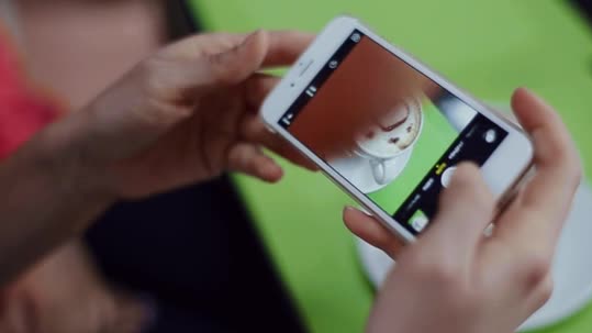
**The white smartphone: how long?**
about 0.137 m

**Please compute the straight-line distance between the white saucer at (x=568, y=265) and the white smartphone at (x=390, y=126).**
about 0.143 m

